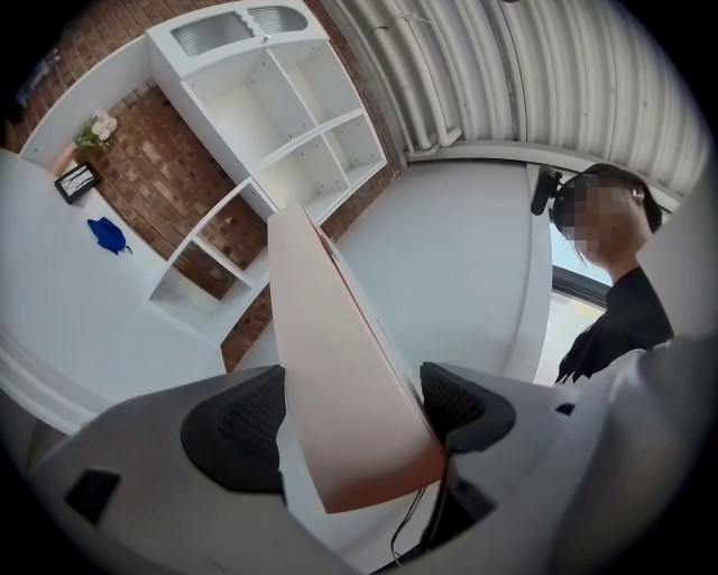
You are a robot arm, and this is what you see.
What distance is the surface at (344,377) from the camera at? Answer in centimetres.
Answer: Around 7.3 centimetres.
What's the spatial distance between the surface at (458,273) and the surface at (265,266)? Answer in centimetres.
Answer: My estimate is 76.6 centimetres.
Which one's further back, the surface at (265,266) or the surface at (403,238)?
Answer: The surface at (403,238), I'd say.
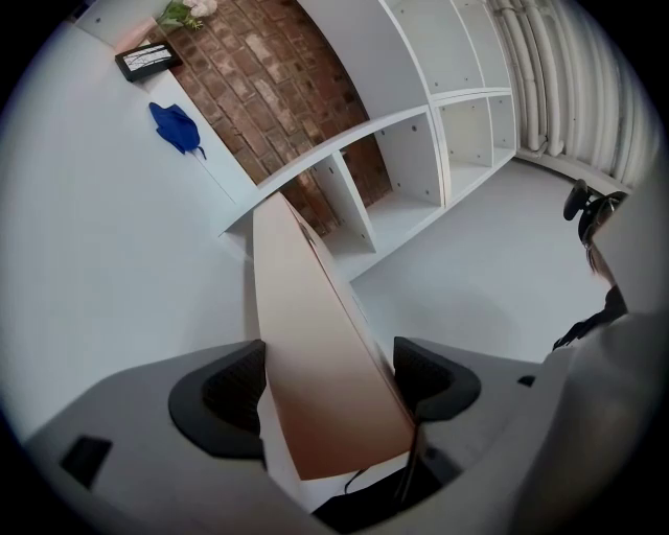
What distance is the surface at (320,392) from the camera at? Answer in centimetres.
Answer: Around 7.1 centimetres.
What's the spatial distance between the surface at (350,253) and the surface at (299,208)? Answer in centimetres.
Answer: My estimate is 28.3 centimetres.
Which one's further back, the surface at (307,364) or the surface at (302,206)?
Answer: The surface at (302,206), I'd say.
